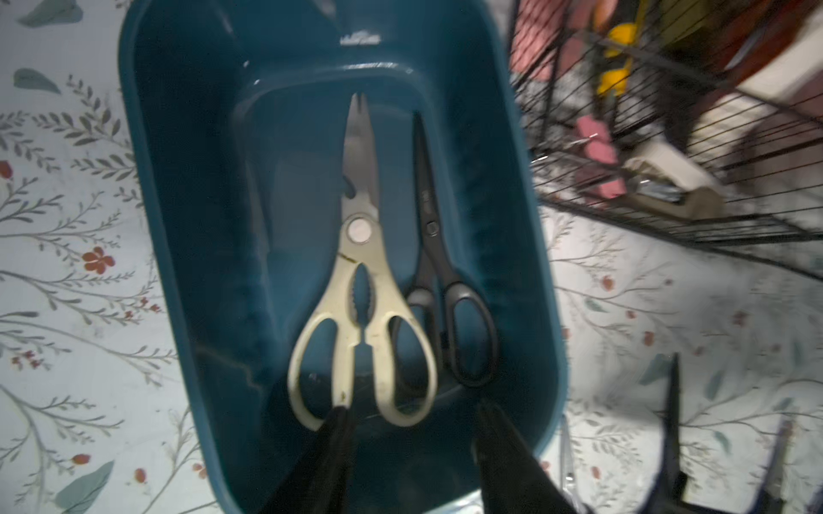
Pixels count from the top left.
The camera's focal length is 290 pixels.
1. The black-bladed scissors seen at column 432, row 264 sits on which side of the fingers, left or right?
Hmm, right.
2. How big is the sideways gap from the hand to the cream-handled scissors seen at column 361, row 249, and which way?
Best guess: 0.030 m to the left.
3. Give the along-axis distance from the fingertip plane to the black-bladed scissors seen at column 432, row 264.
Something like 0.107 m.
